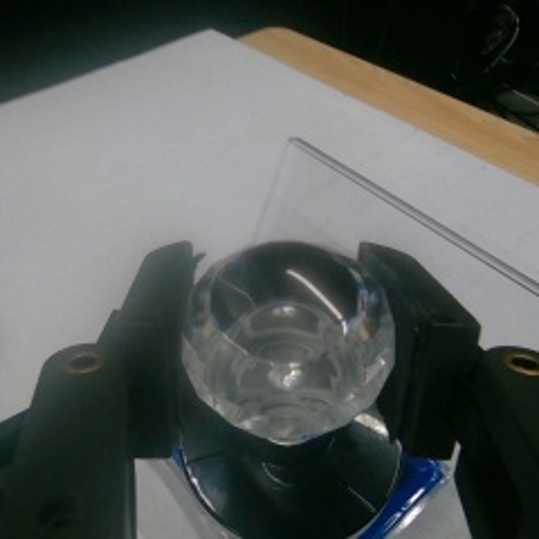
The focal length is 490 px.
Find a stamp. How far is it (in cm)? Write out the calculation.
Position in the image: (288, 337)
Endpoints: (251, 432), (323, 250)
Span in the image = √((323 - 251)² + (432 - 250)²) = 196 px
Actual span ≈ 3.4 cm
Depth = focal length · actual span / span in the image = 490 · 3.4 / 196 = 8.5 cm
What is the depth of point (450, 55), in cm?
145.1
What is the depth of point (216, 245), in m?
0.31
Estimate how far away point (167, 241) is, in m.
0.31
